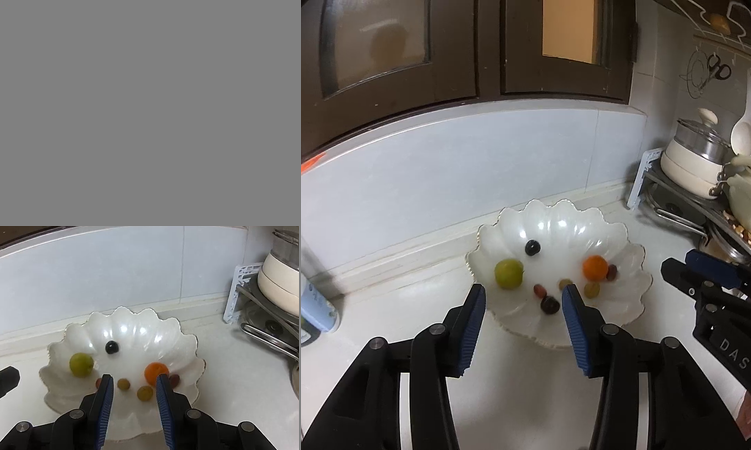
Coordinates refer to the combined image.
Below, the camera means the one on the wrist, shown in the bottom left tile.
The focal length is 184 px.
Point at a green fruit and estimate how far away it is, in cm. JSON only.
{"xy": [80, 365], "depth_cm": 32.7}
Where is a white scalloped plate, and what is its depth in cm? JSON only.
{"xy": [179, 343], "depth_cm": 34.8}
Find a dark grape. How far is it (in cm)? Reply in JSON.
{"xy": [111, 347], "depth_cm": 38.2}
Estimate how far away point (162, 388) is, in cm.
10.3
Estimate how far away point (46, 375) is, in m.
0.289
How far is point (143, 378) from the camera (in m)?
0.342
